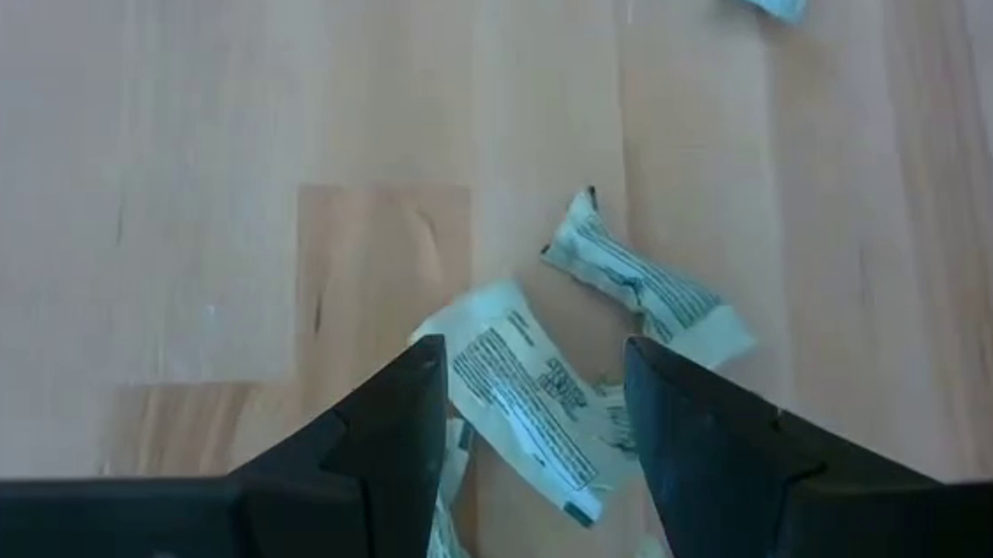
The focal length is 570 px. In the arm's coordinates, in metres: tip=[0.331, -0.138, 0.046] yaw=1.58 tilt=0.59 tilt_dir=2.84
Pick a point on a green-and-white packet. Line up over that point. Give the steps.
Green-and-white packet: pixel (686, 318)
Where the gripper would land: (504, 366)
Gap right in the picture: about 0.047 m
Gap up in the picture: about 0.013 m
Picture right, in the arm's axes = (cos(yaw), sin(yaw)) = (cos(1.58), sin(1.58)) = (-0.009, 1.000)
Picture up, in the arm's axes = (-sin(yaw), cos(yaw)) = (-1.000, -0.009)
Move = gap right * picture right + gap up * picture up = 0.047 * (-0.009, 1.000) + 0.013 * (-1.000, -0.009) = (-0.013, 0.047) m
Target = tip + move = (0.331, -0.138) + (-0.013, 0.047) = (0.318, -0.091) m
Distance to move = sqrt((-0.013)^2 + 0.047^2) = 0.049 m
Already lined up (within 0.02 m)? 0.049 >= 0.02, so no
